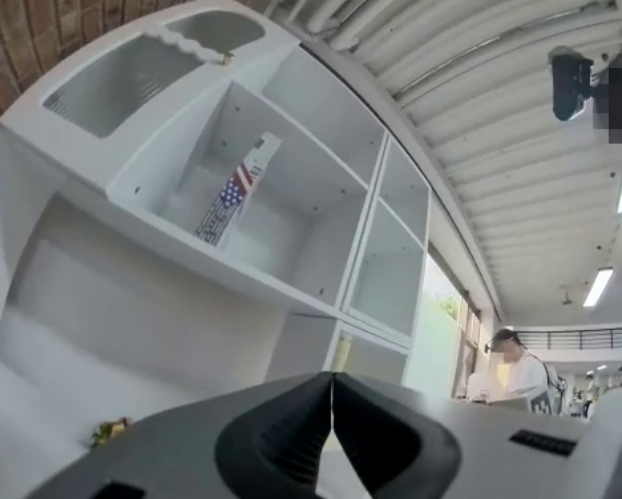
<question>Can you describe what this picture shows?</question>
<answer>A tilted wide-angle view from a gripper shows a white shelving unit with a few items, under a white ribbed ceiling, with a person working in the background.</answer>
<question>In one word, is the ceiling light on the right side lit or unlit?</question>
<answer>Lit</answer>
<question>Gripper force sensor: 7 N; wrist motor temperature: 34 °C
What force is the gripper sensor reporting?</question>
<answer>The gripper force sensor reports 7 N.</answer>
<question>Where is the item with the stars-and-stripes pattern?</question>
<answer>inside a white cabinet compartment</answer>
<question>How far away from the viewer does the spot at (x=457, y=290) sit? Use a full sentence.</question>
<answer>Looking through the camera, the spot at (x=457, y=290) is about 251.0 centimeters away.</answer>
